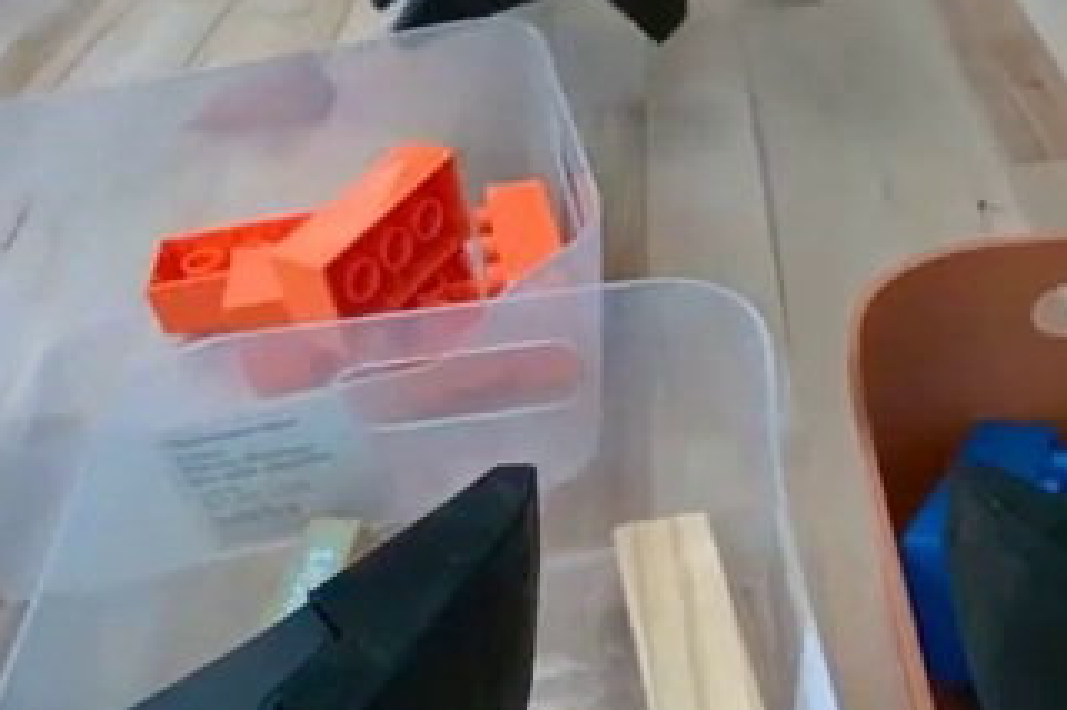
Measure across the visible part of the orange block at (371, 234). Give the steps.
Actual size ~ 3.5 cm
Opposite edges: (339, 197), (417, 288)
Apparent size = sqrt((417 - 339)**2 + (288 - 197)**2) = 120 px
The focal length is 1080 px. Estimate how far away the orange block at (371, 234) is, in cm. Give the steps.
Distance = focal length * actual size / apparent size = 1080 * 3.5 / 120 = 31.5 cm
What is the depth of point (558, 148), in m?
0.34
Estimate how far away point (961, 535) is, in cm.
10.1
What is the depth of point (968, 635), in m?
0.10
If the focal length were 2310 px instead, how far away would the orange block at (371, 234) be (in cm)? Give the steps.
Distance = focal length * actual size / apparent size = 2310 * 3.5 / 120 = 67.4 cm
